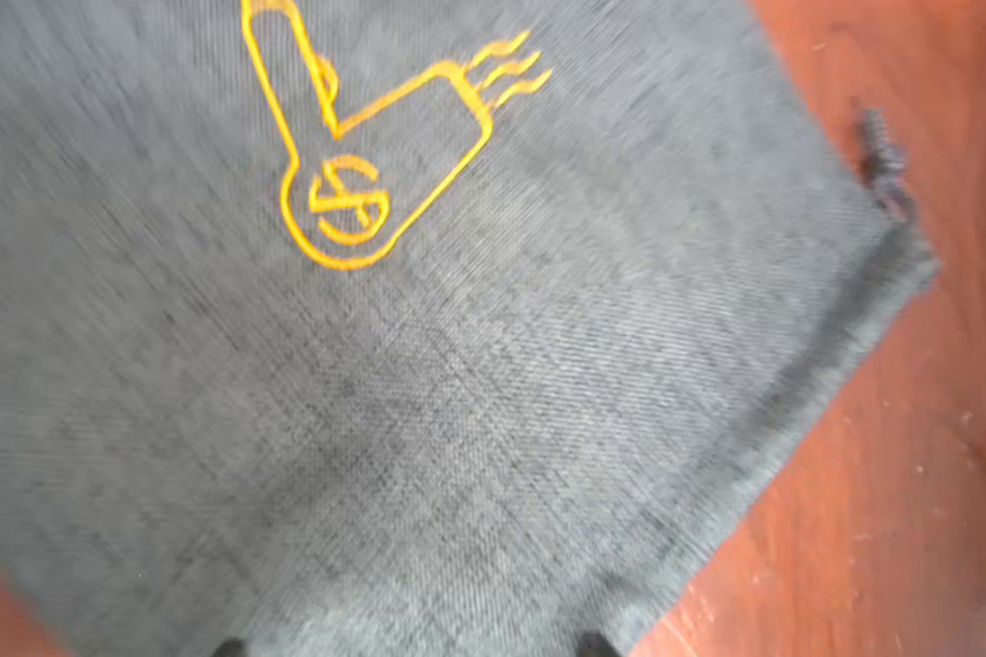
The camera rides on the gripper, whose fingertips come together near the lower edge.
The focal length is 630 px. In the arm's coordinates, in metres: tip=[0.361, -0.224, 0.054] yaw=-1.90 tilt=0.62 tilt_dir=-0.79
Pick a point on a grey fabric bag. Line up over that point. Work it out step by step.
Grey fabric bag: pixel (348, 331)
Where the gripper would land: (362, 572)
Offset right in the picture ≈ -0.004 m
Offset up in the picture ≈ 0.047 m
Picture right, in the arm's axes = (cos(yaw), sin(yaw)) = (cos(-1.90), sin(-1.90)) = (-0.323, -0.946)
Picture up, in the arm's axes = (-sin(yaw), cos(yaw)) = (0.946, -0.323)
Move = offset right · picture right + offset up · picture up = -0.004 · (-0.323, -0.946) + 0.047 · (0.946, -0.323) = (0.046, -0.011) m
New position = tip + move = (0.361, -0.224) + (0.046, -0.011) = (0.407, -0.235) m
Length of the move = √(0.046² + (-0.011)²) = 0.047 m
Lined up before moving (within 0.02 m)? 0.047 ≥ 0.02, so no
